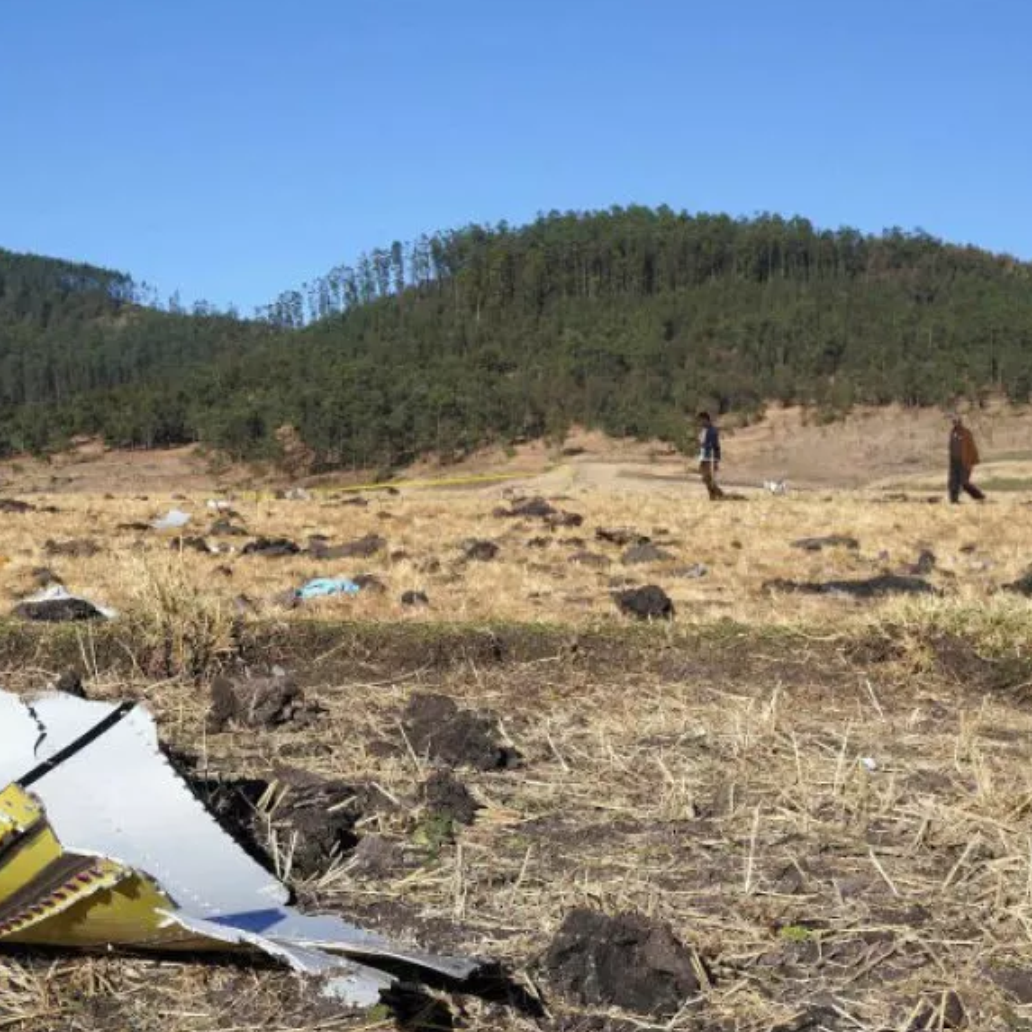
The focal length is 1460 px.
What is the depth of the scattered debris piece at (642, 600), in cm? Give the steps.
Endpoints: (613, 603), (672, 601)
Actual size ~ 31.4 cm
Size in the image = sqrt((672 - 613)**2 + (603 - 601)**2) = 59 px
Depth = focal length * actual size / size in the image = 1460 * 31.4 / 59 = 777.0 cm
